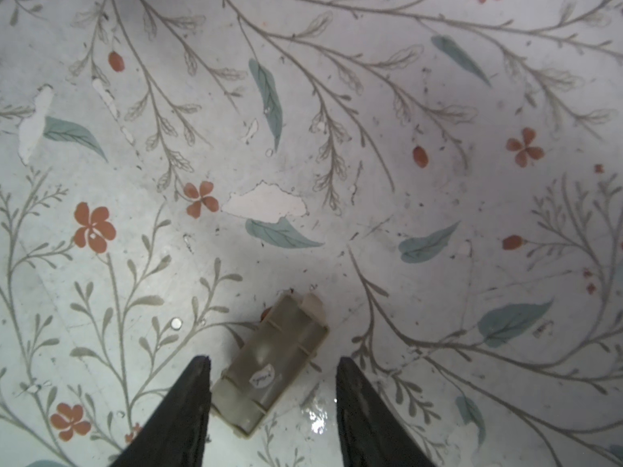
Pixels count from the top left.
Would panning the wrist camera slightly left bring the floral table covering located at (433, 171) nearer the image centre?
No.

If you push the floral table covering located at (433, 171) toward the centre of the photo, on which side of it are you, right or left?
Right.

